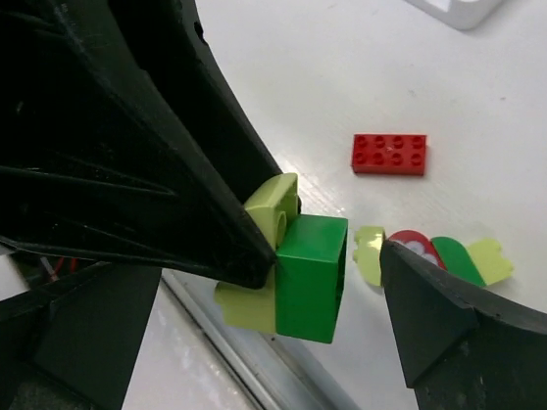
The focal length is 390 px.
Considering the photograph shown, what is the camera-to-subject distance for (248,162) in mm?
143

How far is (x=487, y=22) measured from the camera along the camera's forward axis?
0.355m

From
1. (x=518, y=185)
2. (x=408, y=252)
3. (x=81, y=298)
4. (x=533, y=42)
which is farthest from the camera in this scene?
(x=533, y=42)

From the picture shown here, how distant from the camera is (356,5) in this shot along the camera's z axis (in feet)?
1.340

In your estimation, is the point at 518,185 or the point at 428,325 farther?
the point at 518,185

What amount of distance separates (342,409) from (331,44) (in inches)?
13.80

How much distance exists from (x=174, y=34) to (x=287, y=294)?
0.095 meters

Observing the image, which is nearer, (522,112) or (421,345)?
(421,345)

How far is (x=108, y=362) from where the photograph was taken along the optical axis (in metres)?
0.109

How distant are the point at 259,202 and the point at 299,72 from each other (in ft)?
1.058

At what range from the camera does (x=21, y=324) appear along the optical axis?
74mm

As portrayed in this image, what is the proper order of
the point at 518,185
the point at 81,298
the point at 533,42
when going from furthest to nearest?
the point at 533,42 > the point at 518,185 > the point at 81,298

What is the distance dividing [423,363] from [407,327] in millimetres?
15

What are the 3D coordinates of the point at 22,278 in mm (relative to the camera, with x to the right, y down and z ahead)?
(-294, 86, 454)

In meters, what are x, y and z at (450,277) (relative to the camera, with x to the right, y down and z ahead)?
(0.048, 0.020, 0.103)

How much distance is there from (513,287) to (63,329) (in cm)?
31.1

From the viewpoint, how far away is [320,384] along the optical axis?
0.322 metres

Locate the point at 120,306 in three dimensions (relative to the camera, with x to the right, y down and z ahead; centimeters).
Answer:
(-4.6, 3.1, 11.6)

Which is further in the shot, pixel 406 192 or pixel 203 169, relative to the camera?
pixel 406 192

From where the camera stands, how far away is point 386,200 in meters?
0.341

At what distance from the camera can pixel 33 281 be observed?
448 mm

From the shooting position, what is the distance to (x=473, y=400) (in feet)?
0.247

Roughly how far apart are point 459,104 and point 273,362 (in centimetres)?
28.6
